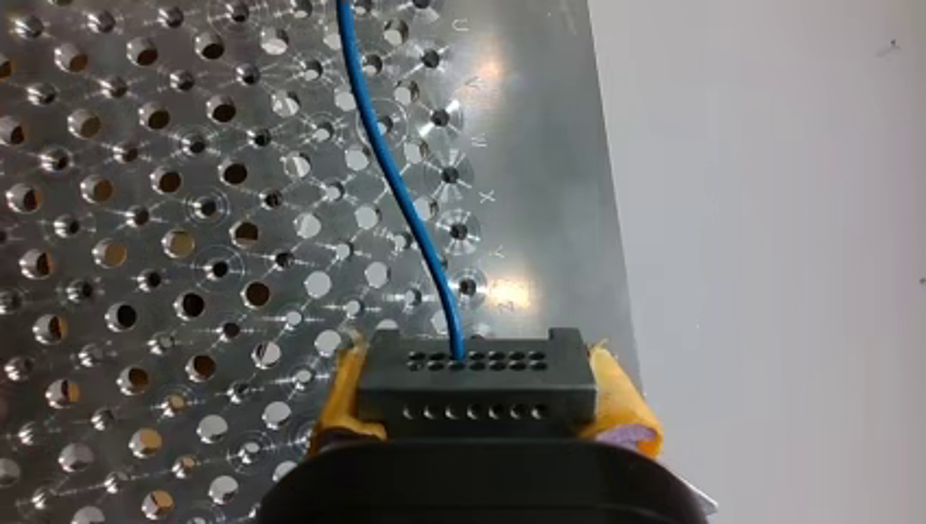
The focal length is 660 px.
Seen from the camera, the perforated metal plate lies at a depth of two hundred ten millimetres.
